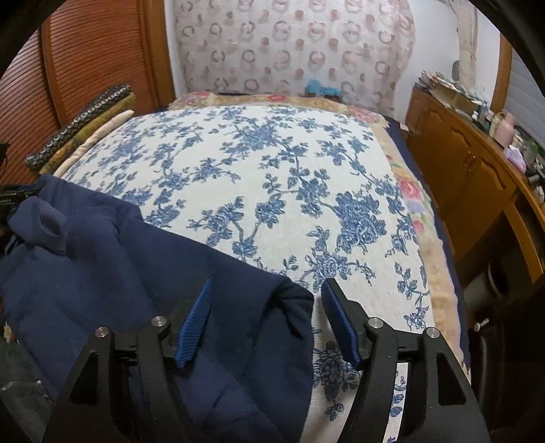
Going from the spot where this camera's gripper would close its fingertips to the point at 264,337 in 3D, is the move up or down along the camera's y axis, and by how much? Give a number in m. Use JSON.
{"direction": "down", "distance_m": 0.022}

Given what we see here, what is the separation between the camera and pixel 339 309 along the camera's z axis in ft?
0.273

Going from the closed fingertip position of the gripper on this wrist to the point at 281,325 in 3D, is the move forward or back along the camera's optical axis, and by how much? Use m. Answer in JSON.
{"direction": "back", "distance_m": 0.026}

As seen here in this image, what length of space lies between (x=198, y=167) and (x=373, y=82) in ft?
6.431

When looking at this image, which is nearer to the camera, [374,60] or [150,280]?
[150,280]

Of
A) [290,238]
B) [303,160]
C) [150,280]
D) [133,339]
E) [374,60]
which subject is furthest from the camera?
[374,60]

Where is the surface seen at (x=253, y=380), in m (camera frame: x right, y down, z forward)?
(-0.006, 0.078, 0.085)

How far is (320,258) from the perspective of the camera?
144 mm

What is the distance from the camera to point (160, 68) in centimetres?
145.4

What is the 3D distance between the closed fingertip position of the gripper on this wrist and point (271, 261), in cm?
1.9

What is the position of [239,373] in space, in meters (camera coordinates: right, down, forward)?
(-0.013, 0.075, 0.088)

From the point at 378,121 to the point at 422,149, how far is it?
2.126 feet

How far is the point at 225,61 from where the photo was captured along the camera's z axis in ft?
5.063

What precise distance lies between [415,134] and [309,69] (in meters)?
1.114

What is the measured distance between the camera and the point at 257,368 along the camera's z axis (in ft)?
0.293

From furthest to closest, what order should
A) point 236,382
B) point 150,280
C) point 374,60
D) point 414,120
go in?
point 414,120 → point 374,60 → point 150,280 → point 236,382

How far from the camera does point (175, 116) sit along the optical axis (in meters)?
0.341

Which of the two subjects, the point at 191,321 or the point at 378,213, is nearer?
the point at 191,321

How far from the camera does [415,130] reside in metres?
1.391

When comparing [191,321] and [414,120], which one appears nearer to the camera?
[191,321]

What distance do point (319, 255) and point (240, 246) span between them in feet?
0.189

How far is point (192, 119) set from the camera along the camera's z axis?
1.049 feet

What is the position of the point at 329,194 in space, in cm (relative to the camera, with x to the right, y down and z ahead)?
(5.8, -2.9, 18.6)

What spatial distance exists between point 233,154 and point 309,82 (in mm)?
1874

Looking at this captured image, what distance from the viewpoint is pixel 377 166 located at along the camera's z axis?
0.716 feet

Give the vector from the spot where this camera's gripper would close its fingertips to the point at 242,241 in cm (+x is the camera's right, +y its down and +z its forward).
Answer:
(-1.9, -2.5, 2.8)

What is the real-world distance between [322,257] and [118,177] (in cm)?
26.0
